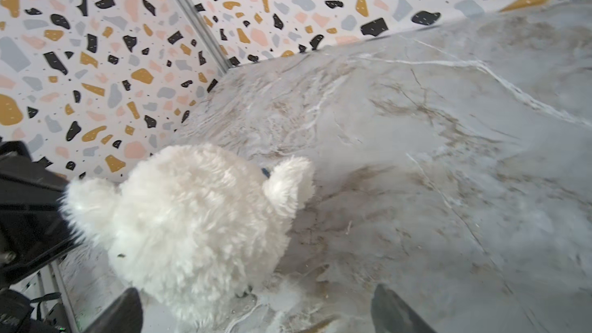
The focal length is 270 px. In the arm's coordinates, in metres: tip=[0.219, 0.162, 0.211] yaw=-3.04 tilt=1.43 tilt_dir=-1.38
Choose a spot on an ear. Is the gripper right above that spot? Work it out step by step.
Ear: pixel (85, 198)
Spot straight below the gripper: below the image
Gap right in the image ~ -0.089 m
Gap up in the image ~ 0.060 m
Image right, in the arm's axes = (cos(yaw), sin(yaw)) = (cos(-3.04), sin(-3.04)) = (-0.995, -0.101)
Image up, in the arm's axes = (-sin(yaw), cos(yaw)) = (0.101, -0.995)
Move = gap right * image right + gap up * image up = -0.089 * (-0.995, -0.101) + 0.060 * (0.101, -0.995) = (0.095, -0.051) m
New position = tip + move = (0.219, 0.162) + (0.095, -0.051) = (0.314, 0.111) m
Length of the move = sqrt(0.095**2 + (-0.051)**2) = 0.108 m
Lined up (within 0.02 m)? 0.108 >= 0.02, so no
